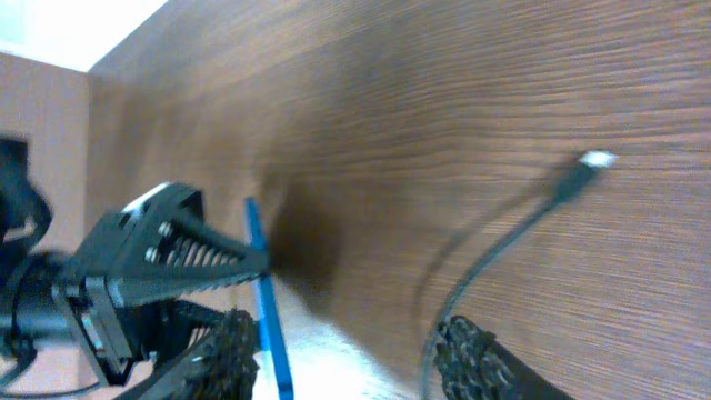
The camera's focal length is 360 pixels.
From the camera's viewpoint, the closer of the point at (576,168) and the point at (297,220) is the point at (576,168).
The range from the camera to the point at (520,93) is 7 inches.
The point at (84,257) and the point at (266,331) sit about 4 inches from each other.
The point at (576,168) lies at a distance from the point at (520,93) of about 2 inches.
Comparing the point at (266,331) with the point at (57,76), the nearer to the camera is the point at (266,331).
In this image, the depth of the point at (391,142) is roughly 9 inches.
